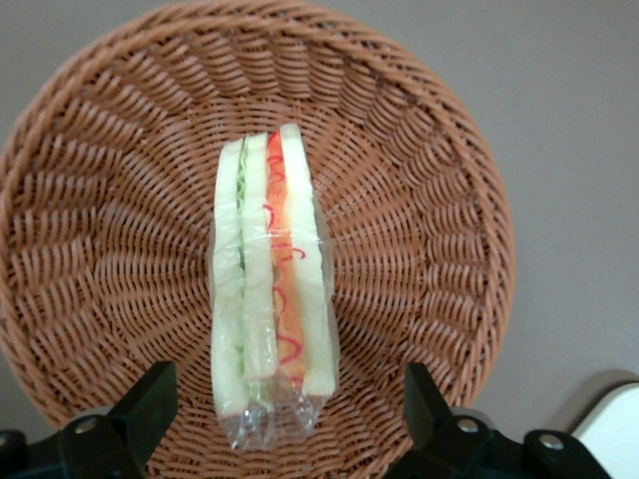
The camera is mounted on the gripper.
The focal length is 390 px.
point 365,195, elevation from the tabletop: 15 mm
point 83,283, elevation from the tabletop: 17 mm
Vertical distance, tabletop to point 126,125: 23 mm
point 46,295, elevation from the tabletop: 36 mm
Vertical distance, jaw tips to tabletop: 109 mm
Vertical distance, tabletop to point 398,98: 48 mm
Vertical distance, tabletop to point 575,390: 0 mm
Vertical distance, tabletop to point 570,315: 0 mm
